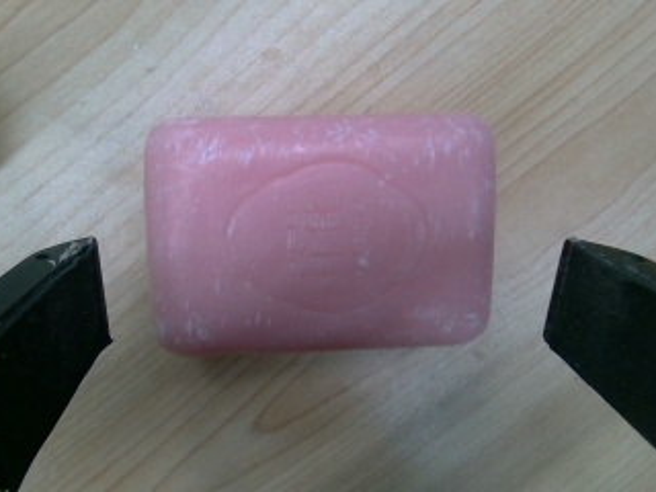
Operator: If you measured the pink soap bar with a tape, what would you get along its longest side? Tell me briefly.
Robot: Best guess, 74 mm.
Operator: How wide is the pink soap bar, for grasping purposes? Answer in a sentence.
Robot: It measures about 50 mm.
